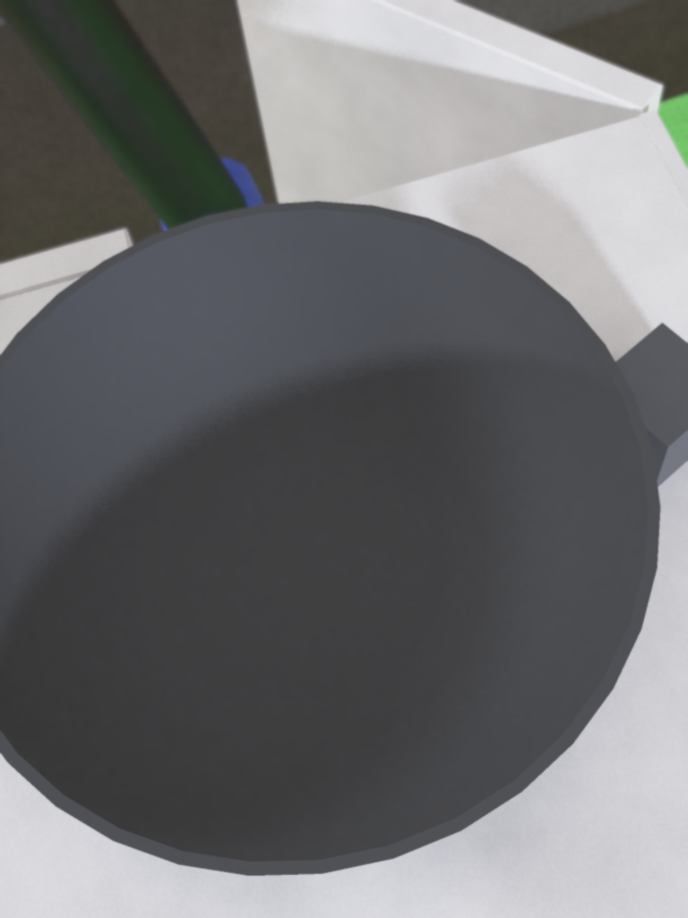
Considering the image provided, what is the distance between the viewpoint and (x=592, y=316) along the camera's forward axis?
0.386m

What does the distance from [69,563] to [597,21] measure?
4.234ft

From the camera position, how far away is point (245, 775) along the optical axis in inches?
12.41

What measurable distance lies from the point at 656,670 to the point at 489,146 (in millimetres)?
234

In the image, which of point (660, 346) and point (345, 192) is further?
point (345, 192)

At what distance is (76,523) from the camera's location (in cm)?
35.0

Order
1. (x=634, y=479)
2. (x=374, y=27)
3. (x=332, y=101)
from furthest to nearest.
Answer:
(x=332, y=101) > (x=374, y=27) > (x=634, y=479)

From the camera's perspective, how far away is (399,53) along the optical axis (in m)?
0.469

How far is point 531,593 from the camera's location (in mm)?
331

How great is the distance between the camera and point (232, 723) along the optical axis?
13.07 inches

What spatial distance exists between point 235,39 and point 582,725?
44.98 inches

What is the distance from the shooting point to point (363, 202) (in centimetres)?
41.2

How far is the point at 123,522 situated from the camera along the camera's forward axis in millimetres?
358

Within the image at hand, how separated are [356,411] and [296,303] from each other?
0.120 ft

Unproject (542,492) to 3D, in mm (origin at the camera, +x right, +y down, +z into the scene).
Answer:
(54, 9, 340)

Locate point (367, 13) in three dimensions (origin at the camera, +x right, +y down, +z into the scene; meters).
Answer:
(0.009, -0.165, 0.461)

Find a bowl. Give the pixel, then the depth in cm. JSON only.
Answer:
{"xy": [311, 537], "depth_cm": 35.6}

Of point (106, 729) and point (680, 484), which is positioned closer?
point (106, 729)
